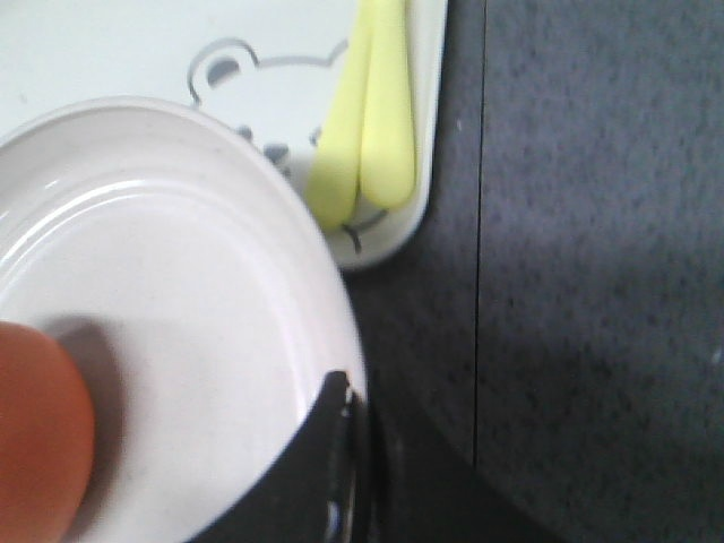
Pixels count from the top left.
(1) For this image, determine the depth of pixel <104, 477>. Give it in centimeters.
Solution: Its depth is about 15.5 cm.
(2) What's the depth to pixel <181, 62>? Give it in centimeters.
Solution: Approximately 28.3 cm.
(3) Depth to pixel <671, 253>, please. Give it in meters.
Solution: Somewhere near 0.195 m.
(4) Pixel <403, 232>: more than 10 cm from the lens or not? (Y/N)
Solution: Y
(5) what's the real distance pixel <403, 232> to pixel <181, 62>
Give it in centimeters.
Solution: Around 15.7 cm, point to point.
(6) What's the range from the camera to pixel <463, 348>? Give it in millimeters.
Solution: 201 mm or so.
